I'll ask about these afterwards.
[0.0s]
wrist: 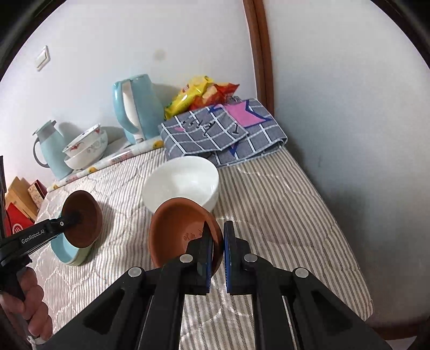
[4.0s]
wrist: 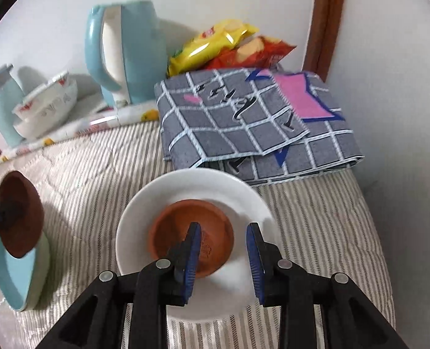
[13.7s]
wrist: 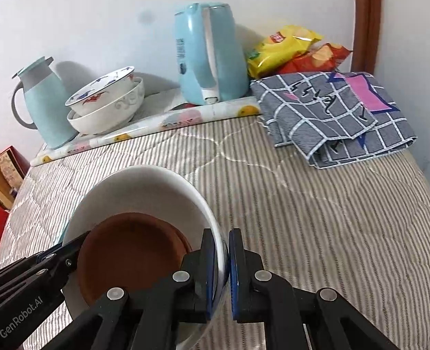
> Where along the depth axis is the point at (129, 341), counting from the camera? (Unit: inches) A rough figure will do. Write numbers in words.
two inches
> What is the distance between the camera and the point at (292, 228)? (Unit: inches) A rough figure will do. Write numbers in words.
nine inches
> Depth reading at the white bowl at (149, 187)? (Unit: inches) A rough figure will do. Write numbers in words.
six inches
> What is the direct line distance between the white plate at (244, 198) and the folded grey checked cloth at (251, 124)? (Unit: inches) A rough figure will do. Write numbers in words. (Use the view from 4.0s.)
five inches
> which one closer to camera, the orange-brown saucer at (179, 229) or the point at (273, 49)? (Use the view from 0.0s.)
the orange-brown saucer at (179, 229)
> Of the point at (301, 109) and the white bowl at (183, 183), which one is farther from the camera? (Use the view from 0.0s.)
the point at (301, 109)
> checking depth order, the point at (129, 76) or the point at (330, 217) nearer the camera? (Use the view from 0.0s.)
the point at (330, 217)
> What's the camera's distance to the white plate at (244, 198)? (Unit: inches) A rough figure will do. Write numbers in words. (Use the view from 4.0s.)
six inches
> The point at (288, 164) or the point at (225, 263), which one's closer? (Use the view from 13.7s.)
the point at (225, 263)
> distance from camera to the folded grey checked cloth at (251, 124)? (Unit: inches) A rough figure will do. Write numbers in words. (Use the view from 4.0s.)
nine inches
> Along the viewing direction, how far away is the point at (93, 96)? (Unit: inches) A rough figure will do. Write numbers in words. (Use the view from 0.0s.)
seventeen inches
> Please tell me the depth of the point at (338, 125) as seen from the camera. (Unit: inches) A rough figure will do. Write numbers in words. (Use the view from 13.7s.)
eleven inches
